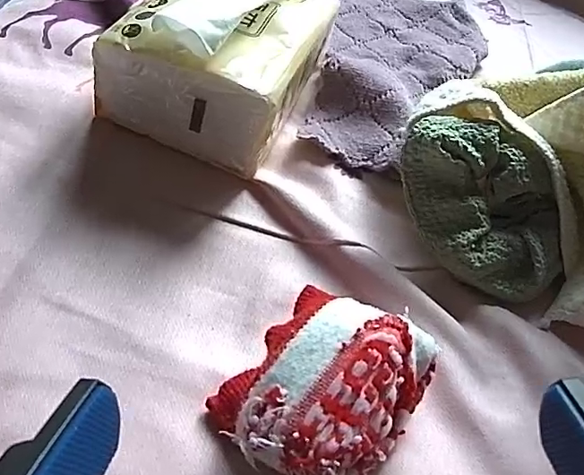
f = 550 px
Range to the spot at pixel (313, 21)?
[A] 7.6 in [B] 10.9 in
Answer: B
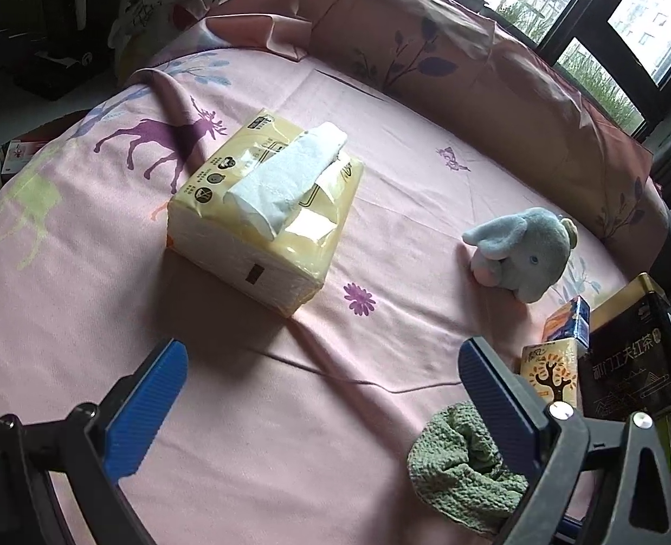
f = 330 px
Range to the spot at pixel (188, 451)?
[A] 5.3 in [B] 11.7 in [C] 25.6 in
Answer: A
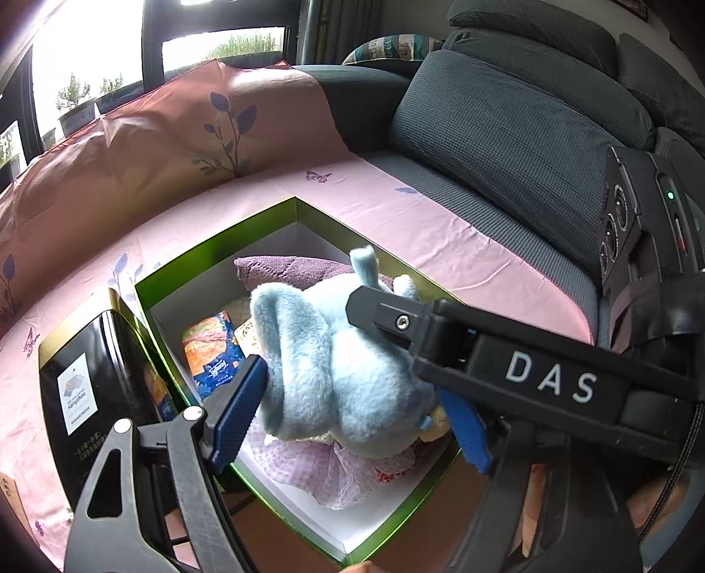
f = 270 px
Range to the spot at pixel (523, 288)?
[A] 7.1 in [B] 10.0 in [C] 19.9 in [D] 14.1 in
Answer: D
